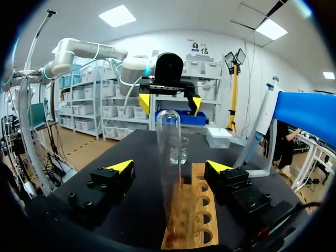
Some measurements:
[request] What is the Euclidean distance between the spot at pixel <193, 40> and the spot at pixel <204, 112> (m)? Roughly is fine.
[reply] 1.7
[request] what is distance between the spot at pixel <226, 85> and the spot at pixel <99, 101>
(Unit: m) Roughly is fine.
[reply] 3.0
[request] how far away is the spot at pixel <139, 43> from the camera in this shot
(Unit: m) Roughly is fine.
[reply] 2.1
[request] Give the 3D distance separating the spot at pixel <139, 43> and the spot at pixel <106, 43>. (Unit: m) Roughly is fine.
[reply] 1.1
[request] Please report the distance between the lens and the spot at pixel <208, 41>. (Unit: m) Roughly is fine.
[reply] 1.9
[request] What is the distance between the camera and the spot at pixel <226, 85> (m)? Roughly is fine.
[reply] 2.0
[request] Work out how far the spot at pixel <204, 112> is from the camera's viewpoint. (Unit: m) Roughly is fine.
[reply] 2.3
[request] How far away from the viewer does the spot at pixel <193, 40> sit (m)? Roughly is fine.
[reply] 1.9
